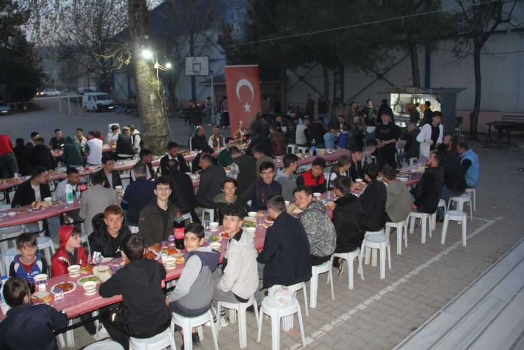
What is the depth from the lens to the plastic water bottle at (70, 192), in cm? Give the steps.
Edge pixels: (69, 183), (69, 203)
Real span across the line of sight ≈ 32.3 cm
Span in the image = 203 − 183 = 20 px
Focal length ≈ 470 px
Depth = focal length × real span / span in the image = 470 × 32.3 / 20 = 759.0 cm
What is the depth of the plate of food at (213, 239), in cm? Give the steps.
Edge pixels: (205, 240), (220, 237)
Real span across the line of sight ≈ 19.2 cm
Span in the image = √((220 − 205)² + (240 − 237)²) = 15 px
Depth = focal length × real span / span in the image = 470 × 19.2 / 15 = 601.6 cm
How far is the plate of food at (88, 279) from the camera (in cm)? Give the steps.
Edge pixels: (77, 282), (99, 280)
Real span across the line of sight ≈ 22.2 cm
Span in the image = √((99 − 77)² + (282 − 280)²) = 22 px
Depth = focal length × real span / span in the image = 470 × 22.2 / 22 = 474.3 cm
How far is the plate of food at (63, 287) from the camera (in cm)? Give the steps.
Edge pixels: (51, 287), (76, 287)
Real span across the line of sight ≈ 24.9 cm
Span in the image = 76 − 51 = 25 px
Depth = focal length × real span / span in the image = 470 × 24.9 / 25 = 468.1 cm
